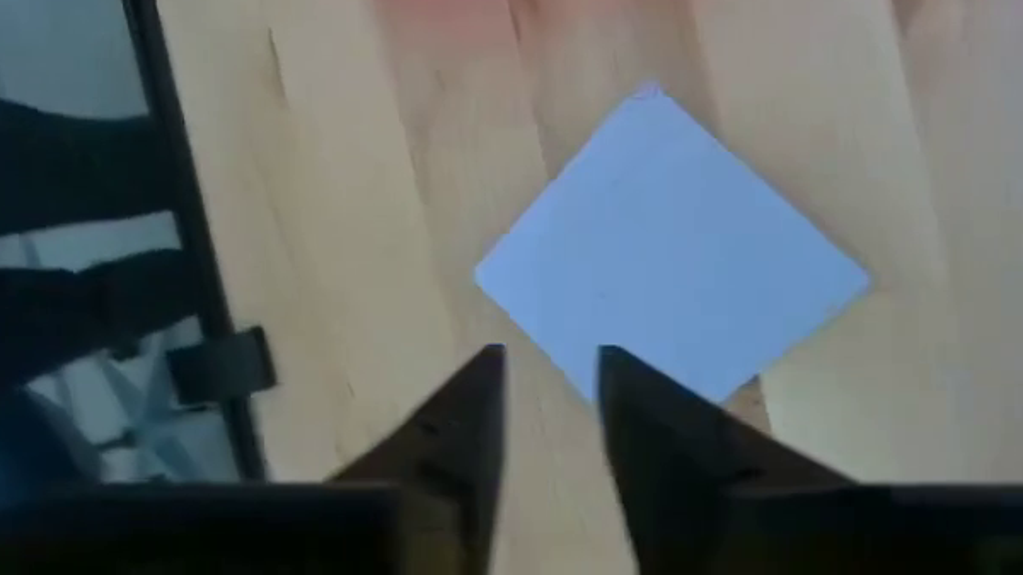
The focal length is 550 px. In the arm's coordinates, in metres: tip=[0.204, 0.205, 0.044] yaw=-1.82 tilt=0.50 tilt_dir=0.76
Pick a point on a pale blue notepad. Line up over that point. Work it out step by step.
Pale blue notepad: pixel (658, 260)
Going straight down, the gripper lands at: (623, 316)
Offset right in the picture ~ 0.010 m
Offset up in the picture ~ 0.017 m
Picture right, in the arm's axes = (cos(yaw), sin(yaw)) = (cos(-1.82), sin(-1.82)) = (-0.247, -0.969)
Picture up, in the arm's axes = (-sin(yaw), cos(yaw)) = (0.969, -0.247)
Move = offset right * picture right + offset up * picture up = 0.010 * (-0.247, -0.969) + 0.017 * (0.969, -0.247) = (0.014, -0.014) m
Target = tip + move = (0.204, 0.205) + (0.014, -0.014) = (0.218, 0.191) m
Length of the move = sqrt(0.014**2 + (-0.014)**2) = 0.01980 m
Lined up before the move (within 0.02 m)? 0.01980 < 0.02, so yes
